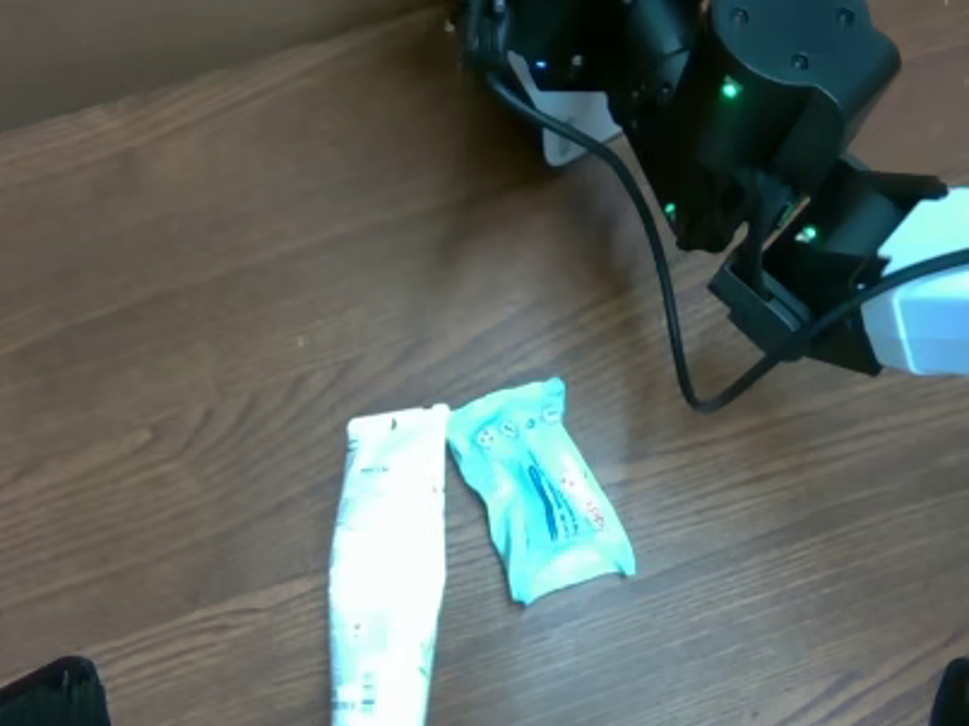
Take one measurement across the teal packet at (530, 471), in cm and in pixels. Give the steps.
Actual size ~ 12.4 cm
Endpoints: (498, 393), (576, 582)
Size in the image = sqrt((576 - 498)**2 + (582 - 393)**2) = 204 px
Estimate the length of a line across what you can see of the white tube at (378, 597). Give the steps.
Actual size ~ 6.2 cm
Endpoints: (329, 596), (440, 599)
Size in the image = sqrt((440 - 329)**2 + (599 - 596)**2) = 111 px
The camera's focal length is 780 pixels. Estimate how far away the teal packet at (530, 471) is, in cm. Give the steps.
Distance from the camera = focal length * actual size / size in the image = 780 * 12.4 / 204 = 47.4 cm
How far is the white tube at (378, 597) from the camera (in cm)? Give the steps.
Distance from the camera = focal length * actual size / size in the image = 780 * 6.2 / 111 = 43.6 cm
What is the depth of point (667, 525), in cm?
48.1
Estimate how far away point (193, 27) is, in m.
0.558
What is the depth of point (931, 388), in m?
0.505
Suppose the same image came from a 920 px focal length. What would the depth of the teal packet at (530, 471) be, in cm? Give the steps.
Distance from the camera = focal length * actual size / size in the image = 920 * 12.4 / 204 = 55.9 cm
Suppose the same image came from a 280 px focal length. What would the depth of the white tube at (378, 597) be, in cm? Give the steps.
Distance from the camera = focal length * actual size / size in the image = 280 * 6.2 / 111 = 15.6 cm
